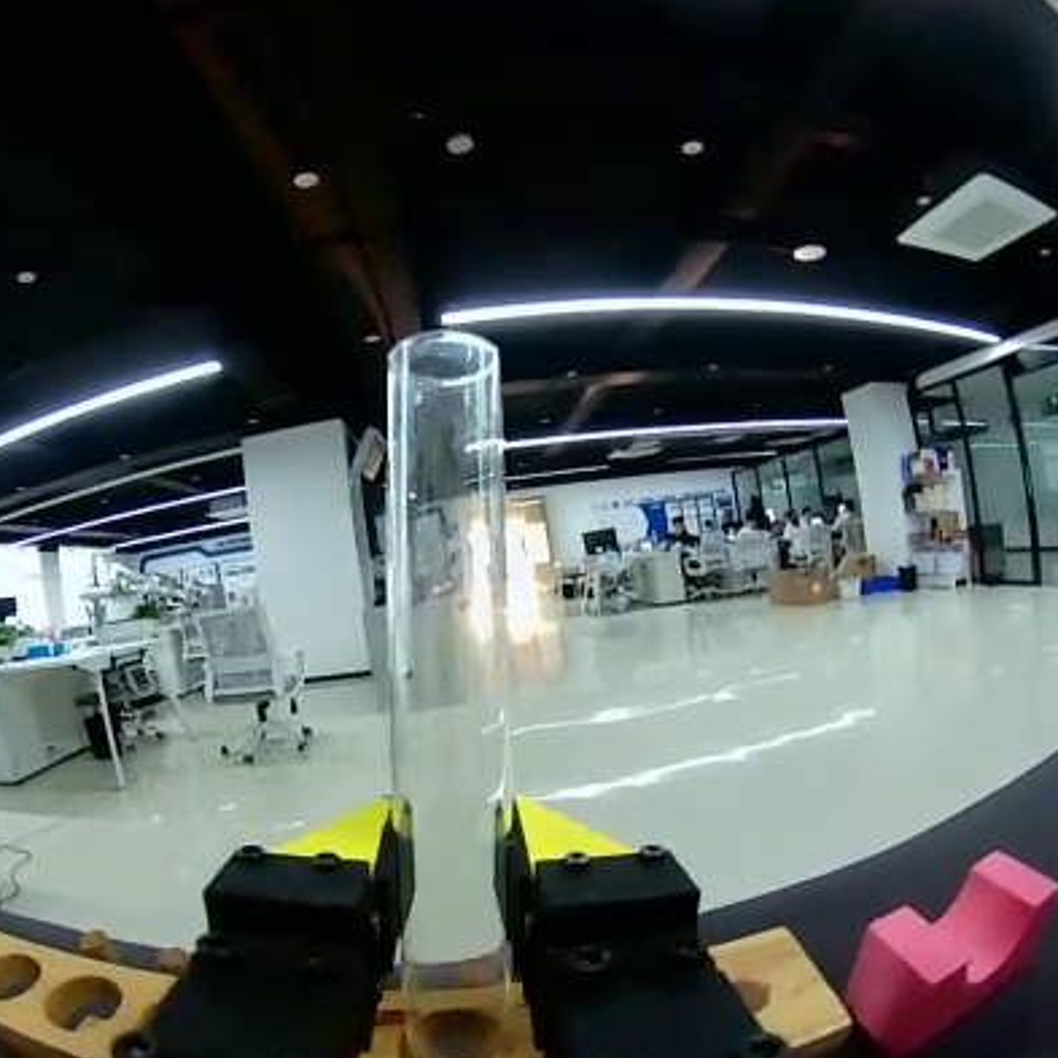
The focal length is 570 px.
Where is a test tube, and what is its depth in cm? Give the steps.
Position in the image: (450, 644)
Endpoints: (393, 708), (506, 707)
Size in the image = sqrt((506 - 393)^2 + (708 - 707)^2) = 113 px
Real size ≈ 1.9 cm
Depth = focal length * real size / size in the image = 570 * 1.9 / 113 = 9.6 cm
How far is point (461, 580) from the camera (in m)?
0.097
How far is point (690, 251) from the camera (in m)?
2.998
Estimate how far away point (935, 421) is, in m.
4.423
